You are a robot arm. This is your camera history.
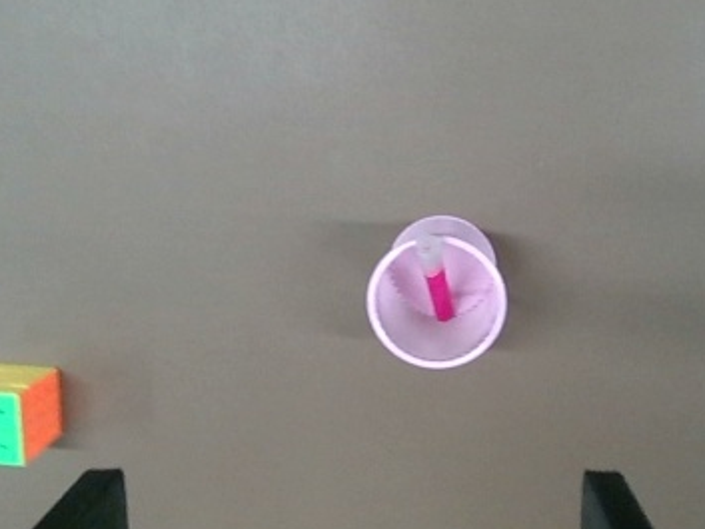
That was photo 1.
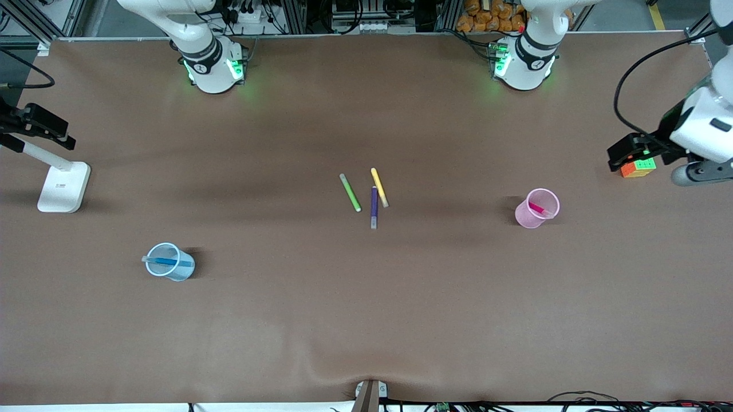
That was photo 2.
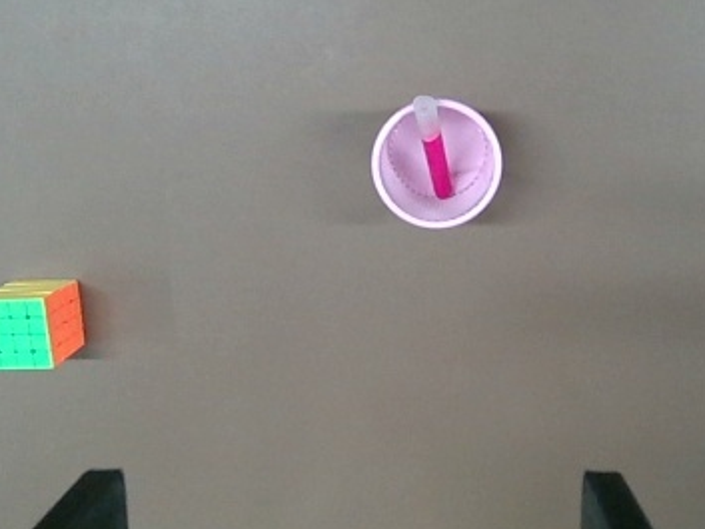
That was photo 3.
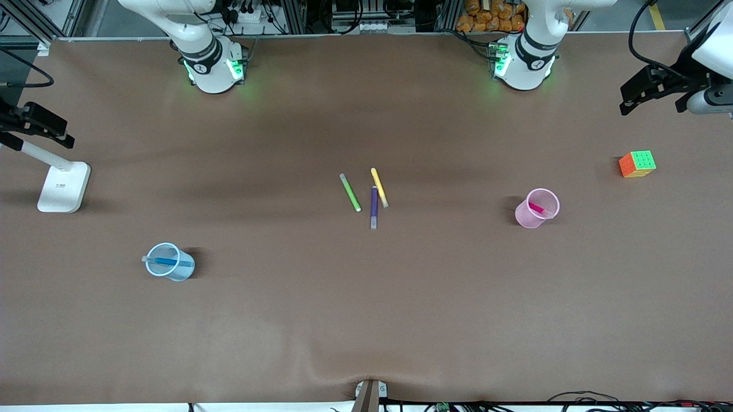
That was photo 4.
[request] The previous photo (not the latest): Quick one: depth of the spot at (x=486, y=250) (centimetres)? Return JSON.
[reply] {"result_cm": 63.8}
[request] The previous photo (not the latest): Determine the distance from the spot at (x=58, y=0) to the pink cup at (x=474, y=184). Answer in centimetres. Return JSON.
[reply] {"result_cm": 36.6}
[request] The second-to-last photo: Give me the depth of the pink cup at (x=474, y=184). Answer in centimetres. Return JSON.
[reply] {"result_cm": 59.3}
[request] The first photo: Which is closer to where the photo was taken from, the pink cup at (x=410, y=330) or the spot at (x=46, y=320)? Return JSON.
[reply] {"result": "pink cup at (x=410, y=330)"}
